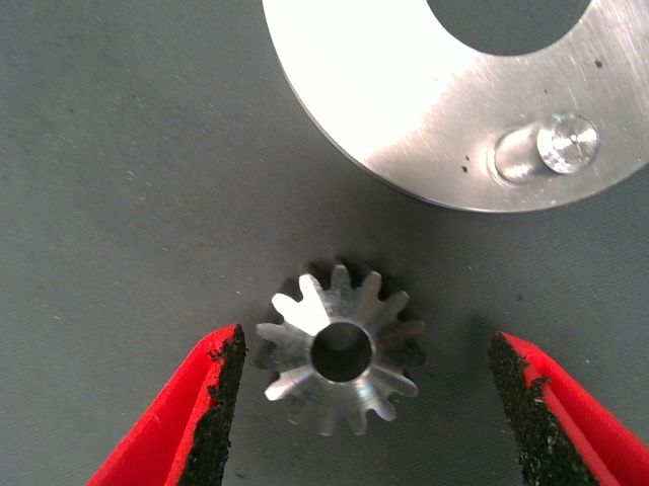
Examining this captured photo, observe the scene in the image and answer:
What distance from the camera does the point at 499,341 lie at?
102 millimetres

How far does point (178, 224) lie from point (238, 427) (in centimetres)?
6.3

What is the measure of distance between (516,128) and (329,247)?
61 millimetres

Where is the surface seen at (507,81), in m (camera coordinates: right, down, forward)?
(0.050, -0.047, 0.111)

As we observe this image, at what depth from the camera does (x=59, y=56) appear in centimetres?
11.1

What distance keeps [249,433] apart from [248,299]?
41mm

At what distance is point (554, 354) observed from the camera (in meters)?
0.121

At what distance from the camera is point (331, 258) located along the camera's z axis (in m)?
0.116

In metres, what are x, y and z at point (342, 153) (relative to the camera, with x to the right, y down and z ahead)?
(0.003, -0.027, 0.115)

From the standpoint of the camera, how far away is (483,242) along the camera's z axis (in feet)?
0.387

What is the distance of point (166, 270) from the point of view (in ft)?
0.378

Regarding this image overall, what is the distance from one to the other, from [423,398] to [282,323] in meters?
0.050

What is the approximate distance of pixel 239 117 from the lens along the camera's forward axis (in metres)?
0.114

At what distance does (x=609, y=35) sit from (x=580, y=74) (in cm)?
1.3

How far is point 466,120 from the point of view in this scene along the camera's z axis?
0.365 ft

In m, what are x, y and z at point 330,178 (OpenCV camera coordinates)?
(0.000, -0.020, 0.115)

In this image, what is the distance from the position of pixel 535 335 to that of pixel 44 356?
0.148 metres

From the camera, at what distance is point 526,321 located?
0.120 m
